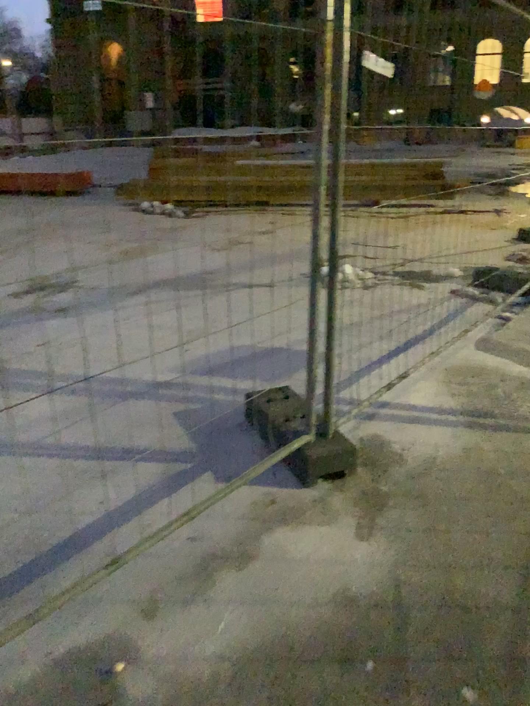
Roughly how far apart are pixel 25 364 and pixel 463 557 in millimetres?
2697

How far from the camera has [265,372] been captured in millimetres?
3316

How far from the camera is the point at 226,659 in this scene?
1.60 m

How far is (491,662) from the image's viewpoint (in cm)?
160

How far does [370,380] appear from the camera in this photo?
11.0ft

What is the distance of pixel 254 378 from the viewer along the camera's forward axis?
325cm

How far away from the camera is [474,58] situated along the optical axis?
3115 millimetres

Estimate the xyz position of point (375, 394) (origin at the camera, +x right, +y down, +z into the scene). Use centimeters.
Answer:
(60, 27, 318)

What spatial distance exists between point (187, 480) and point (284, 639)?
845 mm

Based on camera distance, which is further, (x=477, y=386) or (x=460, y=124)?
(x=477, y=386)

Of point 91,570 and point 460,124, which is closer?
point 91,570

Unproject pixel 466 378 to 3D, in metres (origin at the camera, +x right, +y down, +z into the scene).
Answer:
(1.18, 0.19, 3.41)

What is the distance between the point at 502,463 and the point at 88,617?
5.85ft

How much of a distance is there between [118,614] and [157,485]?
0.64 metres

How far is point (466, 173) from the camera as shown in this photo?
10.6 ft

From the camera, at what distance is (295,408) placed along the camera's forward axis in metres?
2.70

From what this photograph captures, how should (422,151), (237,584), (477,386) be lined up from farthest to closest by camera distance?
(477,386) > (422,151) > (237,584)

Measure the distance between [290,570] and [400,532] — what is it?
0.45 m

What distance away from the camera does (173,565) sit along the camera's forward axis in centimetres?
193

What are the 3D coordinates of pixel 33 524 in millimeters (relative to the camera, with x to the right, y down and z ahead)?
(-847, 657, 2154)

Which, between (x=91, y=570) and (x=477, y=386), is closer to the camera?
(x=91, y=570)

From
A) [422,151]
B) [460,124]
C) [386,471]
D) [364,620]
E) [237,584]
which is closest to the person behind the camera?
[364,620]

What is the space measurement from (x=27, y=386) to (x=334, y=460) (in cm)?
188
